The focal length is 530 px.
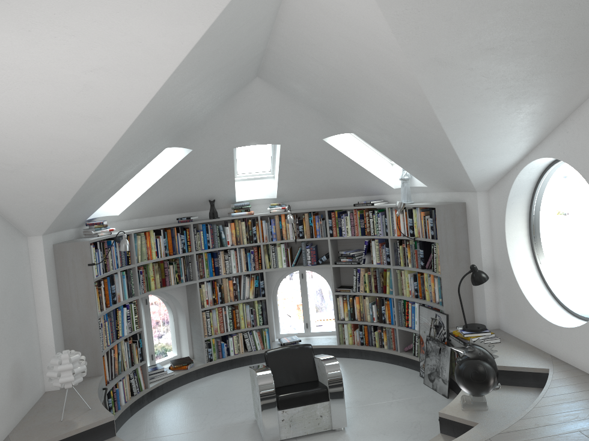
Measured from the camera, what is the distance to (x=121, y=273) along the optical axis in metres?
6.16

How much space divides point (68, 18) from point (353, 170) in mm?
4597

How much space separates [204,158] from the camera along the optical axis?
20.7 ft

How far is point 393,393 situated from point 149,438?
8.64ft

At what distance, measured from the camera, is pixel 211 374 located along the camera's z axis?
281 inches

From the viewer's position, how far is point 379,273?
6.94 meters

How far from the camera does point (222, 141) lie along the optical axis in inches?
242

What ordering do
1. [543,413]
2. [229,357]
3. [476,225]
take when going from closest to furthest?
[543,413]
[476,225]
[229,357]

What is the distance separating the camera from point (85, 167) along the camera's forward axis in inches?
152

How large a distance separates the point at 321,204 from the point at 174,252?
7.02ft

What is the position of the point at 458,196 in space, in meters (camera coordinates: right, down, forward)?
(1.85, -0.27, 5.98)

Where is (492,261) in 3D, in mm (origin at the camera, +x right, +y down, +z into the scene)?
(2097, 438, 5638)

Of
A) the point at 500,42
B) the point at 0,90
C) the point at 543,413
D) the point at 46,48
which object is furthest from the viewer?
the point at 543,413

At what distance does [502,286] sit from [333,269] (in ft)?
7.84

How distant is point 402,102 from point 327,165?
282 centimetres

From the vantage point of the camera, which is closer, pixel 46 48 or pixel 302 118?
pixel 46 48

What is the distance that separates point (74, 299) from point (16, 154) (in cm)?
218

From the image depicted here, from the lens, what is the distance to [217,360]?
7.18 m

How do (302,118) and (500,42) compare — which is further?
(302,118)

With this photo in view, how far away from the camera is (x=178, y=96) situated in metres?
3.65

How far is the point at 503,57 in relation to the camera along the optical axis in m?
3.27

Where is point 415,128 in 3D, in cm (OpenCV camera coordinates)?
(102, -77, 444)

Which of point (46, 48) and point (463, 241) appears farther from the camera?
point (463, 241)
